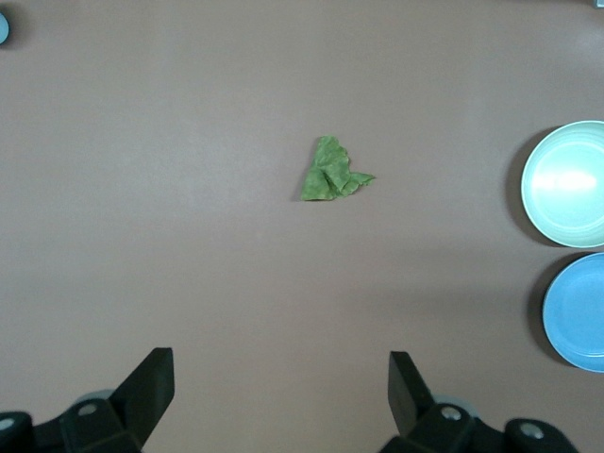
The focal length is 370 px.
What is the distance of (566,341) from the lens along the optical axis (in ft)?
1.971

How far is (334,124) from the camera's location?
1.975 ft

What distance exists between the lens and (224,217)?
0.619 metres

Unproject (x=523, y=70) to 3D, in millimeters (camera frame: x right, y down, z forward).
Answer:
(351, -258, 583)

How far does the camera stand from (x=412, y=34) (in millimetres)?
587

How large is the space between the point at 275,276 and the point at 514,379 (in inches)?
17.46

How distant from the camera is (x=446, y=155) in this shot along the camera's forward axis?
59.7 cm

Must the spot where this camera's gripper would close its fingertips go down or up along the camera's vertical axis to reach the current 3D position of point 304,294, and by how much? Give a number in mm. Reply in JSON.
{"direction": "down", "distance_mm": 47}

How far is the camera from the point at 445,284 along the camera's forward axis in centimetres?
61.1

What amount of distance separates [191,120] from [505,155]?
522 millimetres

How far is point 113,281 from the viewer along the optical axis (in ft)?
2.082

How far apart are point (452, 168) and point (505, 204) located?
0.346 ft

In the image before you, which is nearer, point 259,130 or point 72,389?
point 259,130

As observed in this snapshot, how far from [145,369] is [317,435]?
59.5cm

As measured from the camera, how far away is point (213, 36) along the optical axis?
601 millimetres

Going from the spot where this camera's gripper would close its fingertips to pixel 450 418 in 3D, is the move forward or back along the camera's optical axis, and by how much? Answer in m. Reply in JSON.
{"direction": "back", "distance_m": 0.062}

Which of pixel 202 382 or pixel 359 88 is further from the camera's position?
pixel 202 382

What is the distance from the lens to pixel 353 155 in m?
0.604

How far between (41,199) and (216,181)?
31.2cm

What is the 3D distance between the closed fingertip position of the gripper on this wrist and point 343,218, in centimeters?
46.0

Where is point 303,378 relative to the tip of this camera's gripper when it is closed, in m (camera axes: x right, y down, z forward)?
(0.008, 0.194, 0.467)

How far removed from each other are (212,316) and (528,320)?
53.6 centimetres

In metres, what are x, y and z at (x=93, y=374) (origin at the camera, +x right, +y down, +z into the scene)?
(-0.376, 0.256, 0.647)

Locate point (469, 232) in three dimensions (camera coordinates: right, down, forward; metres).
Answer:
(0.272, 0.004, 0.604)
